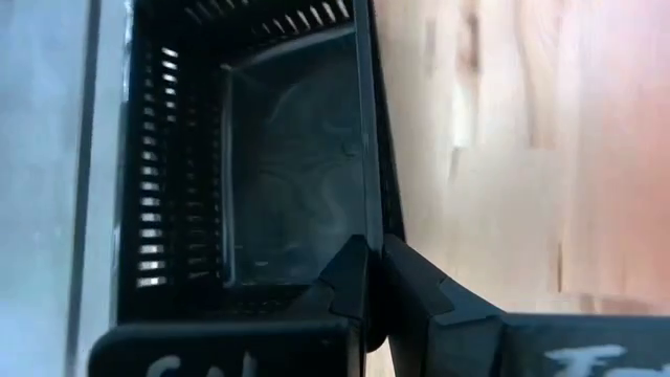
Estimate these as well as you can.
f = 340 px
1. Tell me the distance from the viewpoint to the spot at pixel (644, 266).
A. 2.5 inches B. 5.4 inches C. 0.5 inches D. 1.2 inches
B
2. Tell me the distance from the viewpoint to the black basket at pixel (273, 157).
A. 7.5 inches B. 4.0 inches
A
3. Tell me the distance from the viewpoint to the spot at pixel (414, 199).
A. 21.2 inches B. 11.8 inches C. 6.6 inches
C
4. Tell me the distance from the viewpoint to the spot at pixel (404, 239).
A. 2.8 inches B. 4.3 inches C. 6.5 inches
C
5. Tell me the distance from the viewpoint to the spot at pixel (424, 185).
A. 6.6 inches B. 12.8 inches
A
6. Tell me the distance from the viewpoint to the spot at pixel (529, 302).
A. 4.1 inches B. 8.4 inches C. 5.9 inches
C
